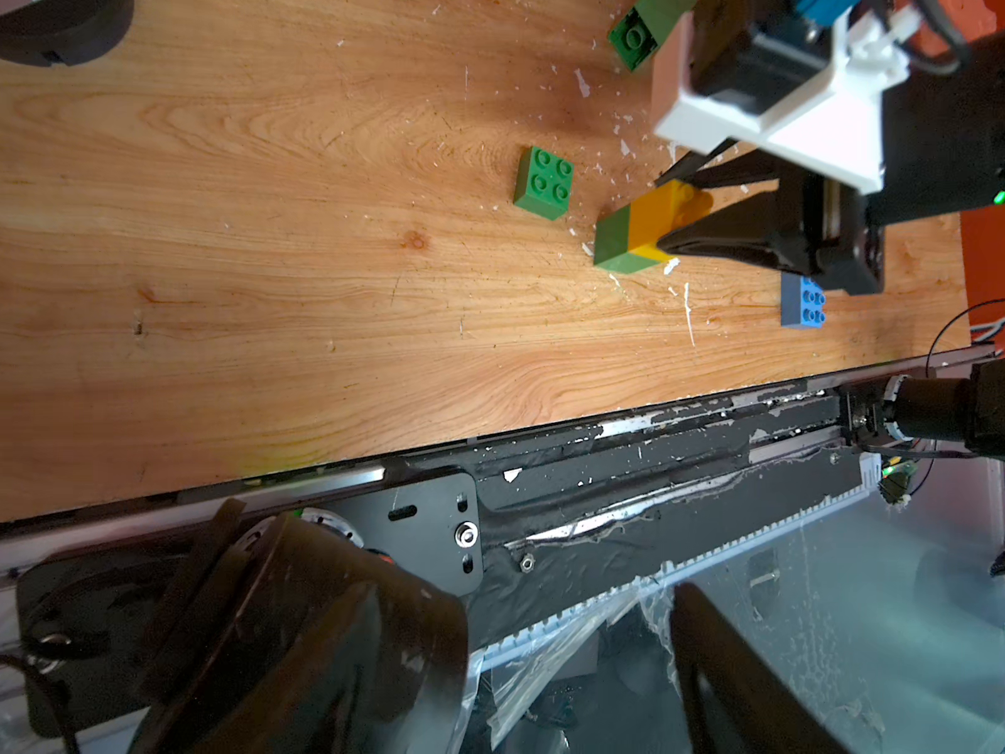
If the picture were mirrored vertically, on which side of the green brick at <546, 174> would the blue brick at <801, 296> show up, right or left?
right
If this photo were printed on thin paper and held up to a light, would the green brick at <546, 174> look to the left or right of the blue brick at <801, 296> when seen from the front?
left
